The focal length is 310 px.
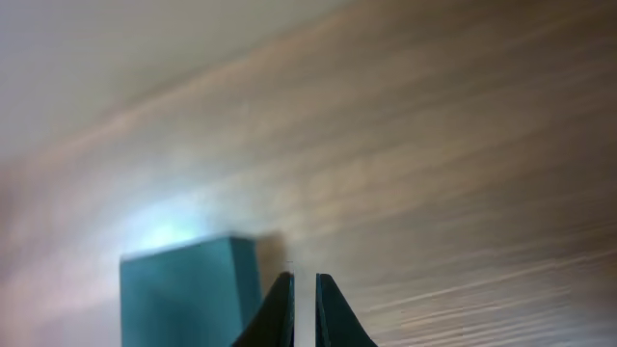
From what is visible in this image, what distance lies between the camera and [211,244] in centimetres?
45.0

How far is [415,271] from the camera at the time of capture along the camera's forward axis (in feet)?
1.454

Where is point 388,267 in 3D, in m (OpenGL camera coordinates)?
(0.120, -0.138, -0.455)

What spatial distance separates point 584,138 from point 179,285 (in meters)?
0.601

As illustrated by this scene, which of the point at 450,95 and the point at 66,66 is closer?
the point at 450,95

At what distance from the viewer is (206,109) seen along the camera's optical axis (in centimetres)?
61.4

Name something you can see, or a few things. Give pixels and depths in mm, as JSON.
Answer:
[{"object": "container", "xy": [188, 288], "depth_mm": 445}]

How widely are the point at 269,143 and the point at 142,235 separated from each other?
30.1cm

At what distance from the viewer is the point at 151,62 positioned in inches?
22.87

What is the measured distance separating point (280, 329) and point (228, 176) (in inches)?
20.52

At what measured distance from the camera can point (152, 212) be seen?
594mm

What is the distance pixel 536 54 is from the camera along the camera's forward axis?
46.4 centimetres

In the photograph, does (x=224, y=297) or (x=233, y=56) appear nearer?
(x=224, y=297)

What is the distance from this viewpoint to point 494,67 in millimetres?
477

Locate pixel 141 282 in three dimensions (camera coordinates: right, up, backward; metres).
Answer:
(-0.248, -0.167, -0.469)

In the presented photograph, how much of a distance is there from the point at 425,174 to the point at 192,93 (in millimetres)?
472

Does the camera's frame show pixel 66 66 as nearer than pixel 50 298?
Yes

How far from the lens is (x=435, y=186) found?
46.2 cm
